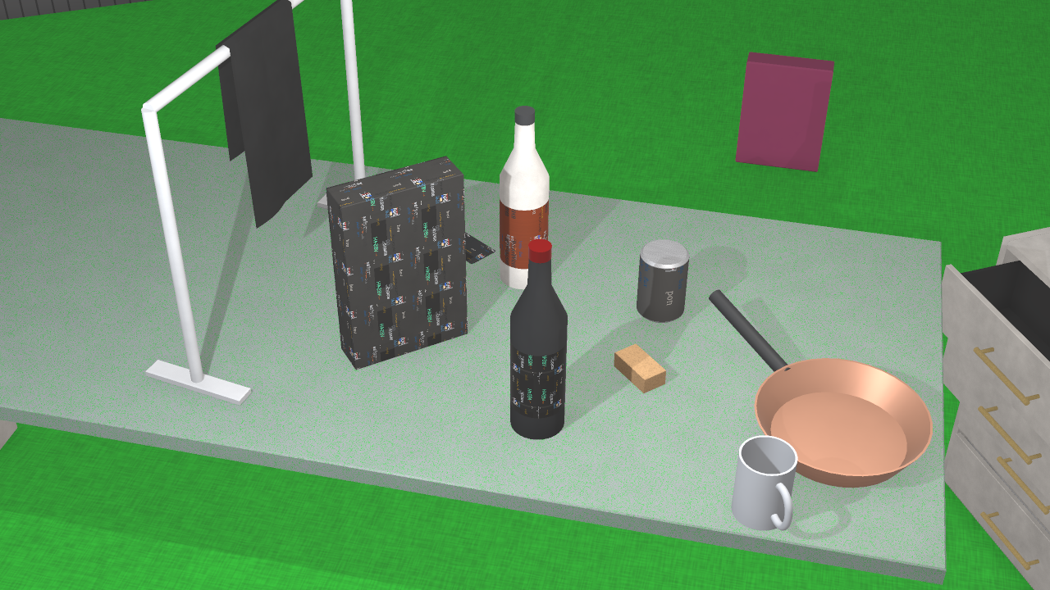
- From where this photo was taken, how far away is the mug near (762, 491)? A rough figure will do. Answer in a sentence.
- In camera coordinates, the mug near (762, 491) has a depth of 1.7 m.
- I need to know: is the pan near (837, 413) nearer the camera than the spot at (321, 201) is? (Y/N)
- Y
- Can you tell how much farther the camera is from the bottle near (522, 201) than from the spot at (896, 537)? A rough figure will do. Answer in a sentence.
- The distance from the camera to the bottle near (522, 201) exceeds that to the spot at (896, 537) by 0.3 m.
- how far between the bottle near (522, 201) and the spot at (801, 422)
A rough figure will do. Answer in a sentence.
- Between the bottle near (522, 201) and the spot at (801, 422), the distance is 0.5 m.
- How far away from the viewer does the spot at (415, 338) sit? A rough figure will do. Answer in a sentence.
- The spot at (415, 338) appears at a camera distance of 2.0 m.
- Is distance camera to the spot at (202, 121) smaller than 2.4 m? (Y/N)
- N
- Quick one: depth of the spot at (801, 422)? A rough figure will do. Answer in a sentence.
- The z-distance from the camera to the spot at (801, 422) is 1.9 m.
